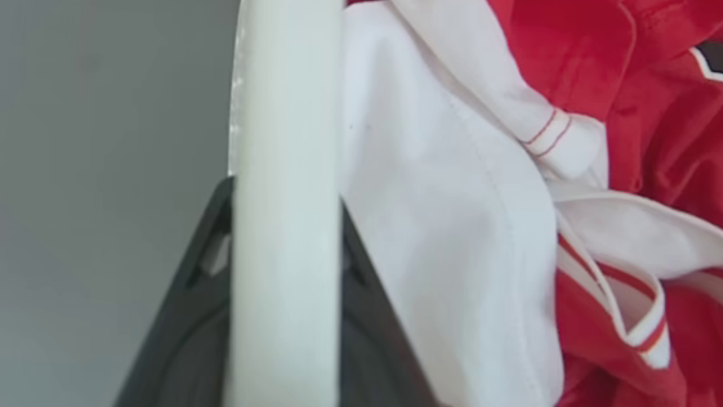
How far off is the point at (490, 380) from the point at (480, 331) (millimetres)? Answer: 13 mm
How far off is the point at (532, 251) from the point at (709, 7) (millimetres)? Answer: 118 mm
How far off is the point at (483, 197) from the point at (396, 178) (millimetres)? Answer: 21 mm
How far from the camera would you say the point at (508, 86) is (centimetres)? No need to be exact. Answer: Estimated at 16 cm.
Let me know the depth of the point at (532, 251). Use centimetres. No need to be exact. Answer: Approximately 16 cm.
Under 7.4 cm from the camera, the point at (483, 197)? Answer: No.
